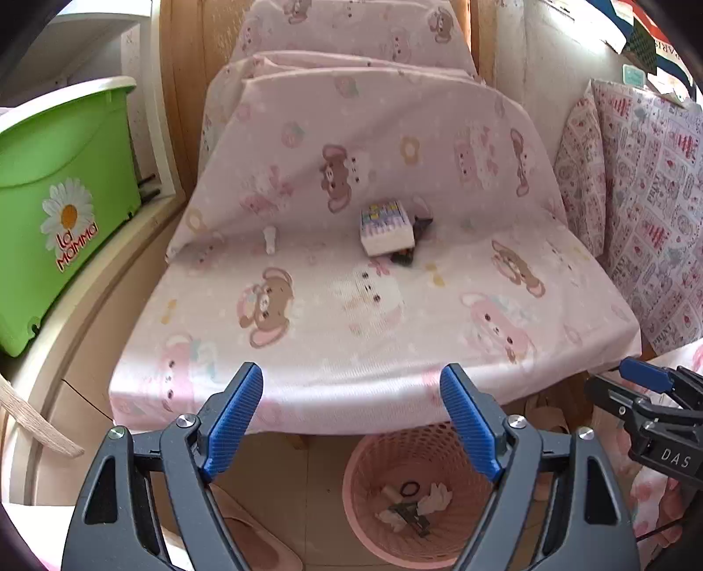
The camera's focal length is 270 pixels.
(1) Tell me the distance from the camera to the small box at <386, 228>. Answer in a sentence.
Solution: The small box at <386, 228> appears at a camera distance of 25.9 centimeters.
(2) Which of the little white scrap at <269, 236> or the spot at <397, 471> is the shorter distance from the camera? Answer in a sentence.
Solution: Comparing how far the little white scrap at <269, 236> and the spot at <397, 471> are from the camera, the nearer is the little white scrap at <269, 236>.
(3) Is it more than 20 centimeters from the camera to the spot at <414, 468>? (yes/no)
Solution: Yes.
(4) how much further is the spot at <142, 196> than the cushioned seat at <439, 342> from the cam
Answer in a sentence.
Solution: The depth of the spot at <142, 196> exceeds that of the cushioned seat at <439, 342> by 21.7 centimeters.
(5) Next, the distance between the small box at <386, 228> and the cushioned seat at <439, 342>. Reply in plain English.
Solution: Straight-line distance, the small box at <386, 228> to the cushioned seat at <439, 342>: 12.5 centimeters.
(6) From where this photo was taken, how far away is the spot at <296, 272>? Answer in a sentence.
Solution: The estimated depth of the spot at <296, 272> from the camera is 26.2 centimeters.
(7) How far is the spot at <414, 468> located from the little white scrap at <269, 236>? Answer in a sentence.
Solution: As the crow flies, the spot at <414, 468> to the little white scrap at <269, 236> is 50.2 centimeters.
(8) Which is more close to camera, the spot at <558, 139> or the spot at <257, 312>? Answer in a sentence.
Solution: Of the spot at <257, 312> and the spot at <558, 139>, the one nearer the lens is the spot at <257, 312>.
